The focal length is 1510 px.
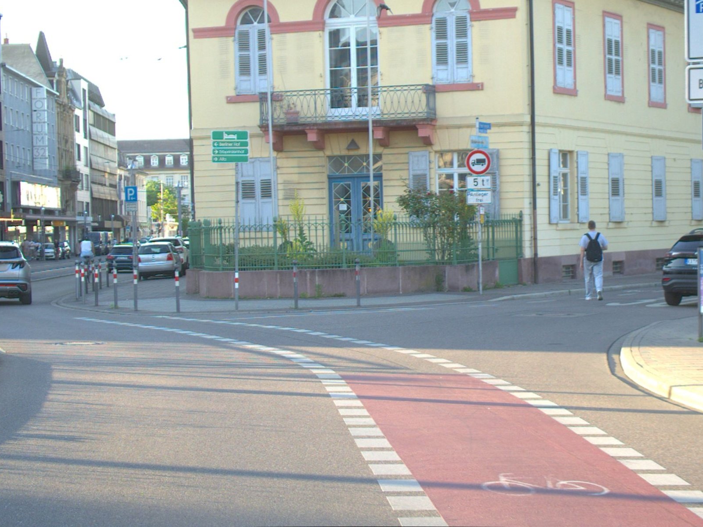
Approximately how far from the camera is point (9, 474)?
10.2 m

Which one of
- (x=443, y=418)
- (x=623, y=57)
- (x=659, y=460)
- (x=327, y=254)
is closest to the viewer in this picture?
(x=659, y=460)

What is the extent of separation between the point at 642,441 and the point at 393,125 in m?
28.9

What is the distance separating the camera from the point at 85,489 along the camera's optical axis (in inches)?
384

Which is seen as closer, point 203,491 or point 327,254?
point 203,491

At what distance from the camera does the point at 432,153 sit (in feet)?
134

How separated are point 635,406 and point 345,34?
90.9 feet

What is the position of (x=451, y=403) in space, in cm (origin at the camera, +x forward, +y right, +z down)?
(1511, 100, 140)

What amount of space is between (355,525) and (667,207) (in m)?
40.3

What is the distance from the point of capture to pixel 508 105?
40092mm

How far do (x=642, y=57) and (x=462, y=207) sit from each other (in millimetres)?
11808

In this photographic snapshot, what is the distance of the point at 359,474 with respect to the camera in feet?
34.4

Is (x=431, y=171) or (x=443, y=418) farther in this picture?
(x=431, y=171)

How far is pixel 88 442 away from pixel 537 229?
95.2ft

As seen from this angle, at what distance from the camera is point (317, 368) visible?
61.1 feet

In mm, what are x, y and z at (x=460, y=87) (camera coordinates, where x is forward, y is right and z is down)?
(40418, 2925, -4709)

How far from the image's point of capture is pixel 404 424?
13318 millimetres

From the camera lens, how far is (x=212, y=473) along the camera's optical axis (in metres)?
10.4

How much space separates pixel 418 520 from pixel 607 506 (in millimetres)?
1356

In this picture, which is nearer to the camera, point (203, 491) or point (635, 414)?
point (203, 491)

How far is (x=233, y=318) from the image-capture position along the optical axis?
30.9 m

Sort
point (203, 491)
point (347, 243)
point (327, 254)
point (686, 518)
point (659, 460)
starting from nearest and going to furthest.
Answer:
point (686, 518) → point (203, 491) → point (659, 460) → point (327, 254) → point (347, 243)

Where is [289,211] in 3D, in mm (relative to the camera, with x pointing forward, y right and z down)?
(38726, -1587, -1330)
